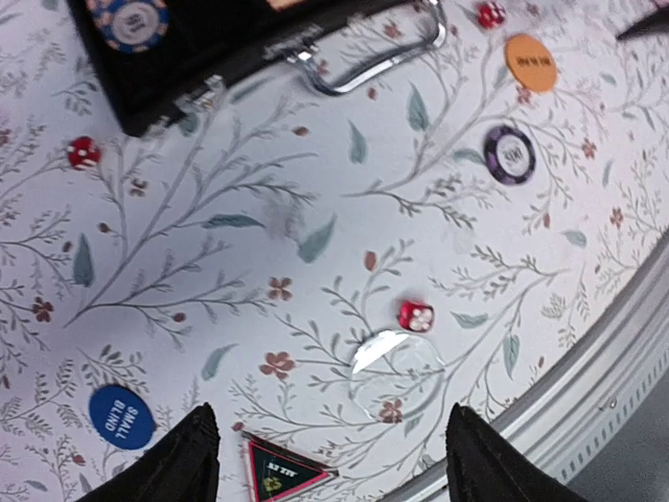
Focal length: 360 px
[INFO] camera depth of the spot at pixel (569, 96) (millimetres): 220
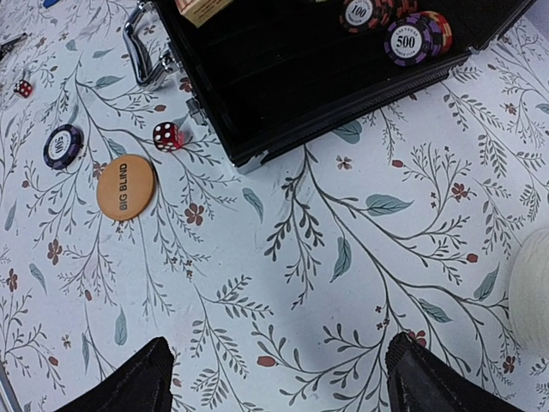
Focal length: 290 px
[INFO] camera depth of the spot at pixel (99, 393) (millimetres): 55
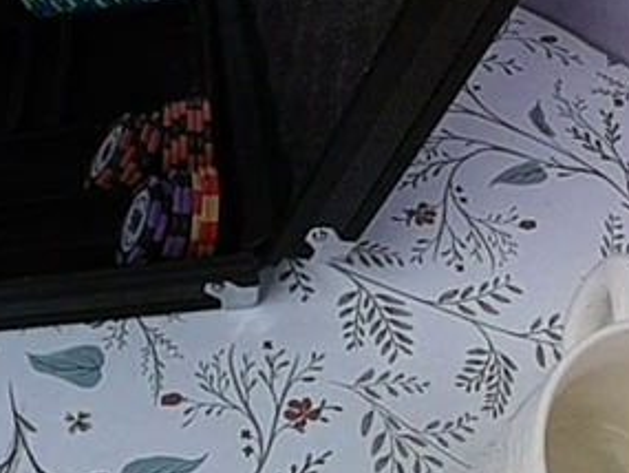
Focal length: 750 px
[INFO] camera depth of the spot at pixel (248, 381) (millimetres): 291
